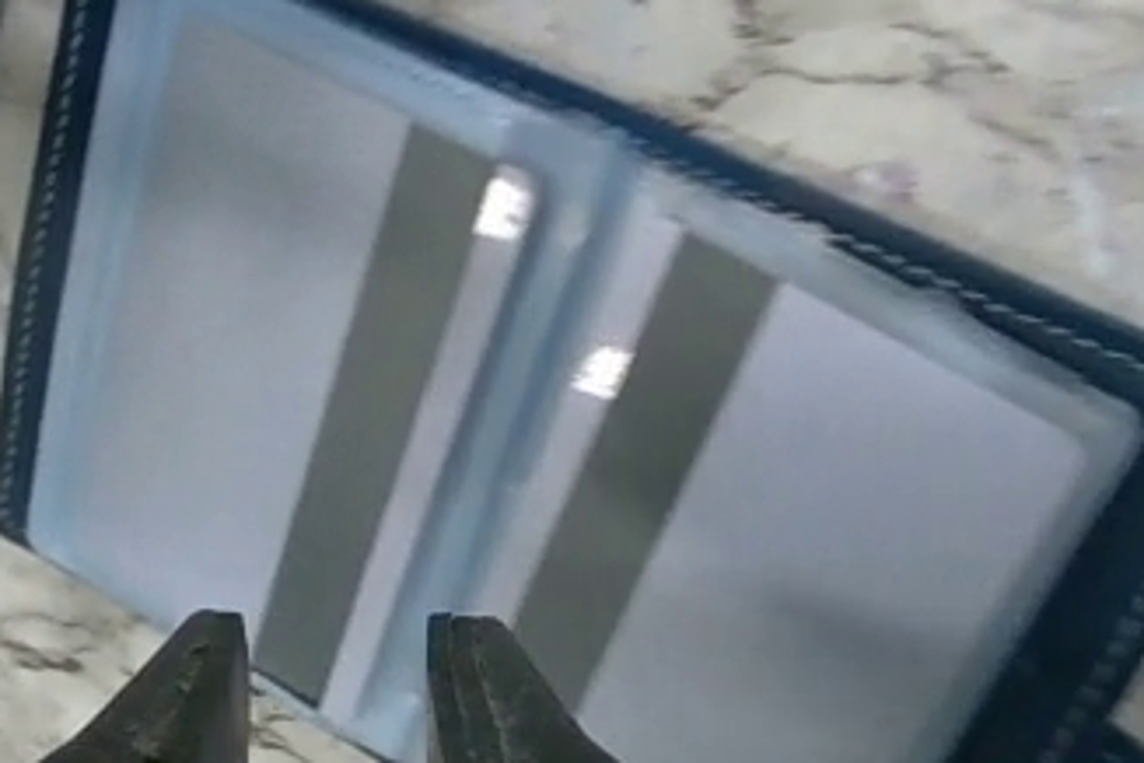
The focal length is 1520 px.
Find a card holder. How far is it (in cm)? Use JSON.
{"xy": [467, 351], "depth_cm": 18.7}
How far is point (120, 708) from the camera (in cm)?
11.5
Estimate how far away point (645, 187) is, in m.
0.17
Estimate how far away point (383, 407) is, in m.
0.20
